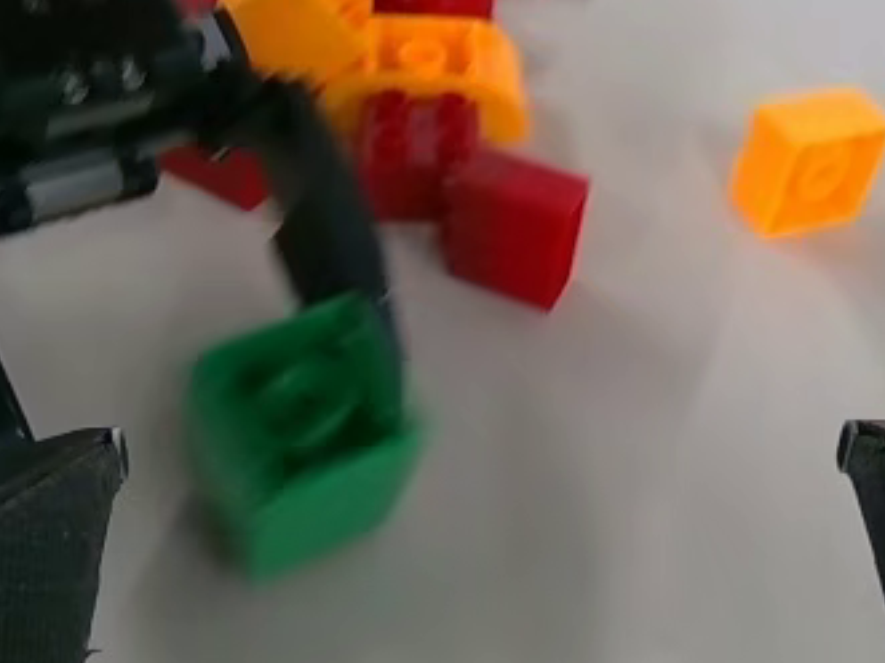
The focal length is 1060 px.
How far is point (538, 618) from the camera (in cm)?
20.3
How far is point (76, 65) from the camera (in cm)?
17.1
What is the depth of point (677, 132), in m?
0.313
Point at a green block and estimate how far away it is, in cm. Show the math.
Pixel: (303, 429)
Edge pixels: (262, 331), (345, 542)
Span in pixels = sqrt((345 - 262)^2 + (542 - 331)^2) = 227 px
Real span: about 4.5 cm
Distance = focal length * real span / span in pixels = 1060 * 4.5 / 227 = 21.0 cm
